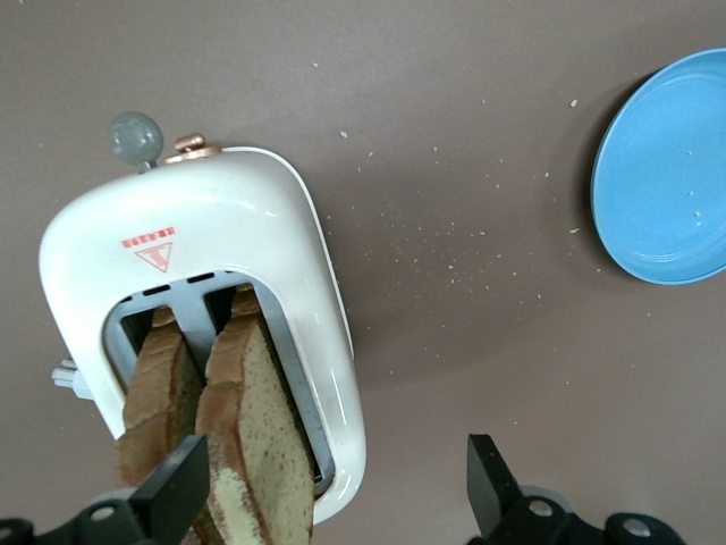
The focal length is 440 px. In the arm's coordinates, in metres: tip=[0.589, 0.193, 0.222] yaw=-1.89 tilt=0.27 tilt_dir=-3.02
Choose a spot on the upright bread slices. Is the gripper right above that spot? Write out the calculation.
Upright bread slices: at (259, 443)
Spot straight below the gripper: (331, 354)
Gap right in the image ≈ -0.034 m
Gap up in the image ≈ -0.013 m
Image right, in the arm's axes = (cos(yaw), sin(yaw)) = (cos(-1.89), sin(-1.89)) = (-0.314, -0.949)
Image up, in the arm's axes = (-sin(yaw), cos(yaw)) = (0.949, -0.314)
Move = gap right × image right + gap up × image up = -0.034 × (-0.314, -0.949) + (-0.013) × (0.949, -0.314) = (-0.002, 0.036) m
New position = tip + move = (0.589, 0.193) + (-0.002, 0.036) = (0.587, 0.229) m
Distance to move = √((-0.002)² + 0.036²) = 0.036 m
Lined up (within 0.02 m)? 0.036 ≥ 0.02, so no
